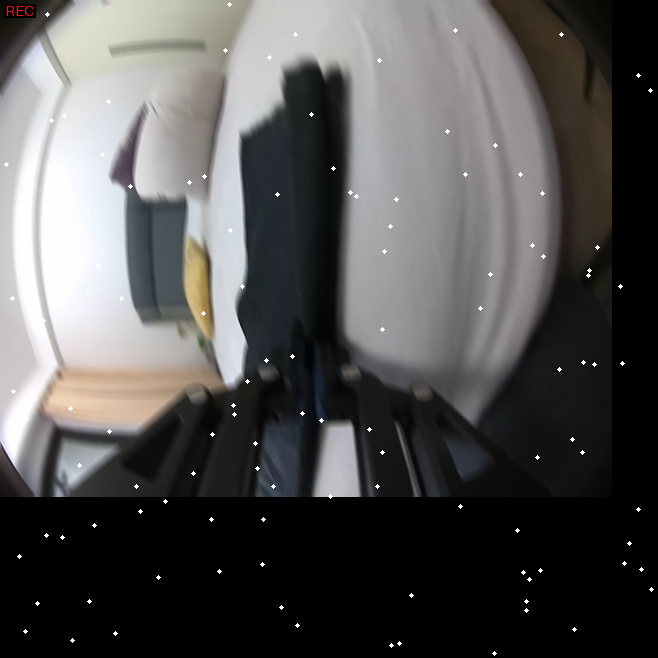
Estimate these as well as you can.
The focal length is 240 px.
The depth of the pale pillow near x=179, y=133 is 31.2 inches.
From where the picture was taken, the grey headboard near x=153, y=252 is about 70.1 inches away.
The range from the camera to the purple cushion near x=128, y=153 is 34.0 inches.
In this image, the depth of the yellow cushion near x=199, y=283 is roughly 38.5 inches.
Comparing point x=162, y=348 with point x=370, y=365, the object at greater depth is point x=162, y=348.
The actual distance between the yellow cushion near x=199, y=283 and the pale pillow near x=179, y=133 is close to 26.4 inches.
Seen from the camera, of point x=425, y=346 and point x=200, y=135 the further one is point x=200, y=135.
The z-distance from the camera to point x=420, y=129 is 3.7 inches.
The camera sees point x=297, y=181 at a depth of 5.5 inches.
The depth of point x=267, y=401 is 2.7 inches.
